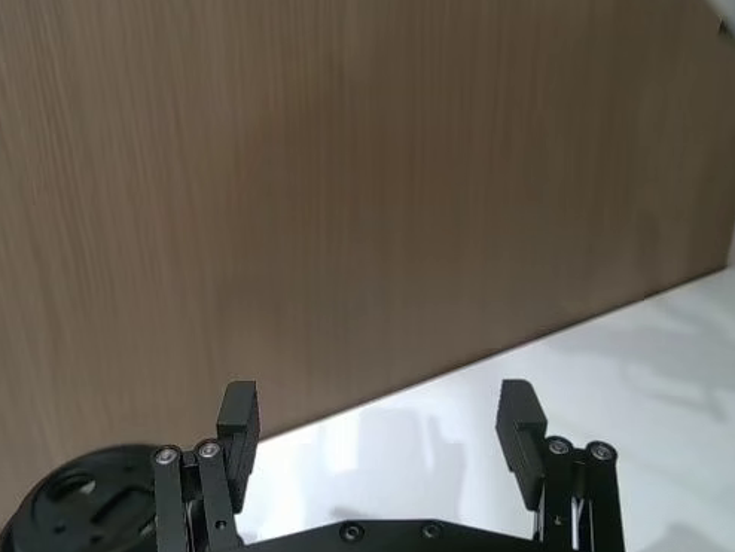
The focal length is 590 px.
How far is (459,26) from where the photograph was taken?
1.386ft

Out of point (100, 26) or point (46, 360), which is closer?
point (100, 26)

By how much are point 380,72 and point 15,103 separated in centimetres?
22.2

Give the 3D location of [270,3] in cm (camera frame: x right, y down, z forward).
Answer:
(-5.8, -16.1, 34.4)

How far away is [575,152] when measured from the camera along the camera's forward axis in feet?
1.753

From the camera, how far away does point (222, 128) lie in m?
0.352

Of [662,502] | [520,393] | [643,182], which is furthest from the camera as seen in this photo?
[643,182]

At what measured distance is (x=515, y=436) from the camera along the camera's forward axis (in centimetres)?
16.1

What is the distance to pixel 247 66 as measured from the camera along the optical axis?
13.73 inches

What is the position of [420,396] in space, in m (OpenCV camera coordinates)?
(0.044, 0.101, 0.491)

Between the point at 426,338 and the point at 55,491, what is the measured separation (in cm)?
32.1

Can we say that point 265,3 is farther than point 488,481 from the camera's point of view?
No

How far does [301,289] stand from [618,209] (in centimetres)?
35.8

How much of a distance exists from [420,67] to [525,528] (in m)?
0.312

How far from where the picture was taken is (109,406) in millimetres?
369

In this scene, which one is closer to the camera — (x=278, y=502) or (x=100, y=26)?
(x=100, y=26)

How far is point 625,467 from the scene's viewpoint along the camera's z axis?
1.333ft

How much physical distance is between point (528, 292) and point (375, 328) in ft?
0.573

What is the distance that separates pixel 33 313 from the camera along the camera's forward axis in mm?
327

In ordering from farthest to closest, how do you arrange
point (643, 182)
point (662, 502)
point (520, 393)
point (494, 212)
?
point (643, 182) → point (494, 212) → point (662, 502) → point (520, 393)

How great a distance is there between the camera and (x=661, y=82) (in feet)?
1.876

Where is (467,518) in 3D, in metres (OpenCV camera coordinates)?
(0.062, 0.149, 0.359)

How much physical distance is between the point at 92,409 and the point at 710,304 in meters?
0.639
